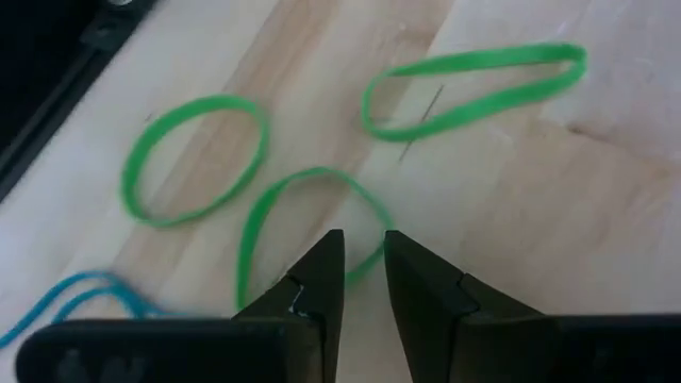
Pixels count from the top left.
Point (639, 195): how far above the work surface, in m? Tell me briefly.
It's 0.000 m up.

